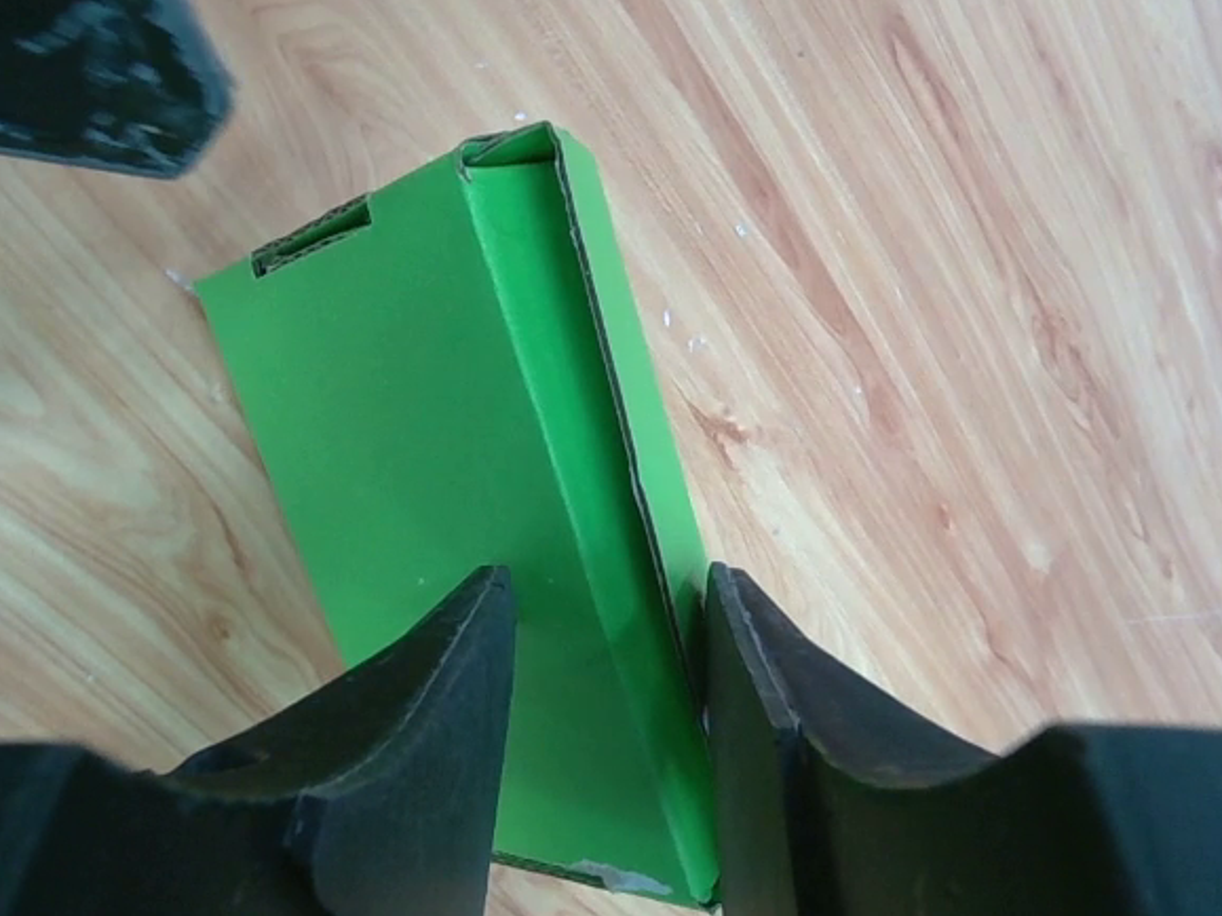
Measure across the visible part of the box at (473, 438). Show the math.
Actual size ≈ 12.3 cm
Endpoints: (382, 188), (639, 892)
Apparent size = √((639 − 382)² + (892 − 188)²) = 749 px
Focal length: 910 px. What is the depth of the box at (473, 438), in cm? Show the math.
Distance = focal length × actual size / apparent size = 910 × 12.3 / 749 = 14.9 cm
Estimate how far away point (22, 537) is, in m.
0.164
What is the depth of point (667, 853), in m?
0.149
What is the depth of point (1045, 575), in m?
0.365
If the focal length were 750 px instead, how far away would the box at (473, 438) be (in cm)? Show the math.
Distance = focal length × actual size / apparent size = 750 × 12.3 / 749 = 12.3 cm
